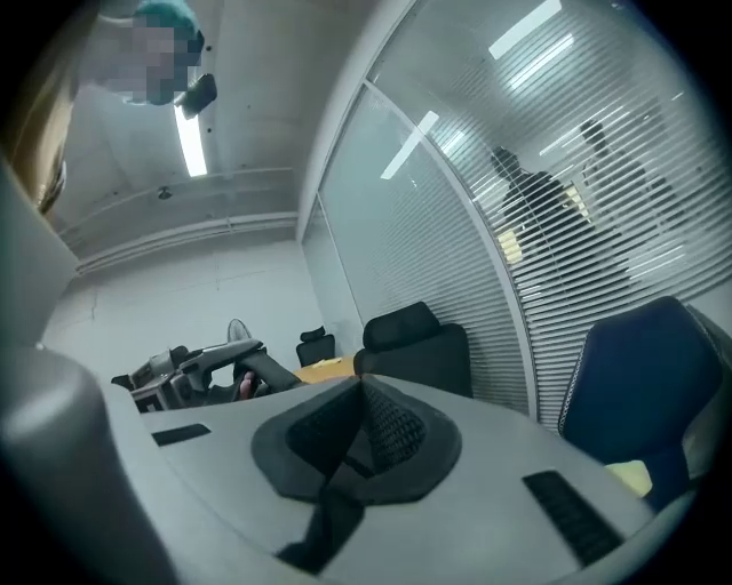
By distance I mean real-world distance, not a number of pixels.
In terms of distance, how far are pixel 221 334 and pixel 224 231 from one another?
140.4 cm

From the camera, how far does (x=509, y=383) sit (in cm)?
53.1

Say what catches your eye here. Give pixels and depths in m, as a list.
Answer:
- black chair (416, 342): 0.722 m

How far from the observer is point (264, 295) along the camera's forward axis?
2.288 metres

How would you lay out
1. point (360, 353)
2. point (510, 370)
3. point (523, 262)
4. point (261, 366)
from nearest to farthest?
point (261, 366)
point (523, 262)
point (510, 370)
point (360, 353)

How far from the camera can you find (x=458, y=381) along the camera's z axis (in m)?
0.562

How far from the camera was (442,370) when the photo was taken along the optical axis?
0.613 m

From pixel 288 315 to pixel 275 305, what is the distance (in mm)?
250

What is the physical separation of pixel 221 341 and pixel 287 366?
97.9cm

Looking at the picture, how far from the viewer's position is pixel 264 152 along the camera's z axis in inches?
72.73

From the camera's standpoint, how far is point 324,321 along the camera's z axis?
2356mm

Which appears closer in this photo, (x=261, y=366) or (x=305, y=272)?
(x=261, y=366)

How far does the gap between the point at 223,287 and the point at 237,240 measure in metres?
0.795

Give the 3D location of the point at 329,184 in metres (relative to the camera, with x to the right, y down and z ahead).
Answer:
(-0.329, -0.939, 1.399)

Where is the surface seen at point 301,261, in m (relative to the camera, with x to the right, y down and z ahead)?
(-1.041, -0.444, 2.644)

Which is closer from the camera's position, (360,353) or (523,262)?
(523,262)

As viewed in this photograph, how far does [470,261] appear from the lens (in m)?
0.611

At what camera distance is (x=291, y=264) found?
256.5cm
